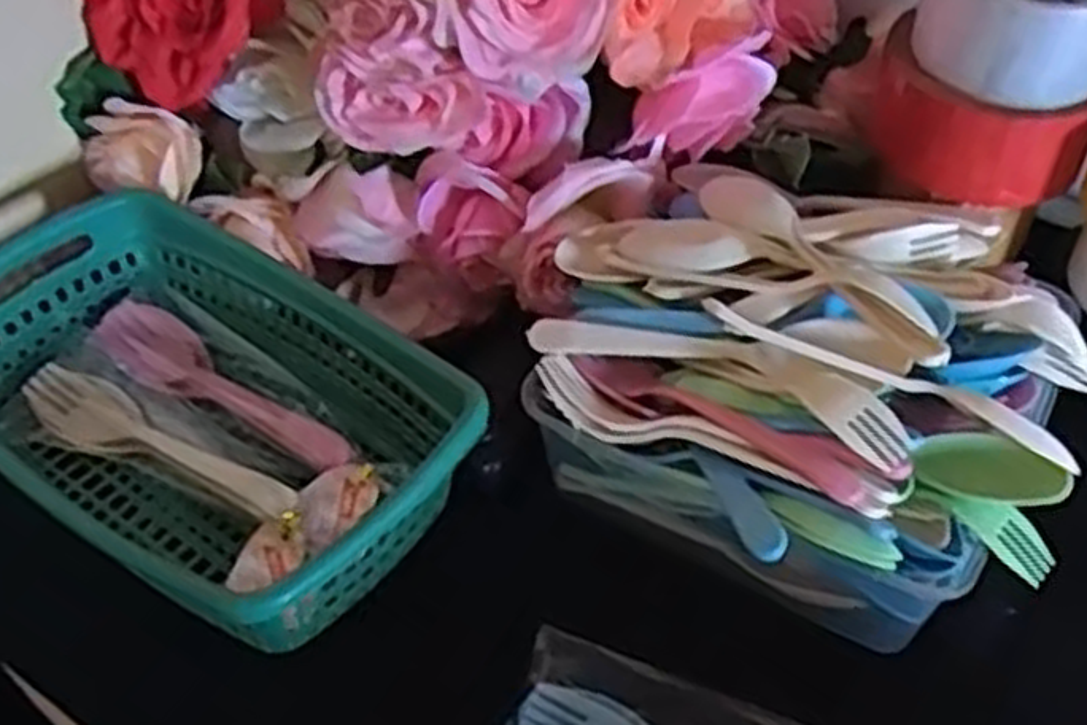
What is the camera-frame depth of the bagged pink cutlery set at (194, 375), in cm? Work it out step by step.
Edge pixels: (122, 299), (357, 521)
Actual size parallel to the image plane: about 15.1 cm
Size in pixels = sqrt((357 - 122)^2 + (521 - 299)^2) = 323 px
Focal length: about 1160 px
Depth = focal length * actual size / size in pixels = 1160 * 15.1 / 323 = 54.2 cm
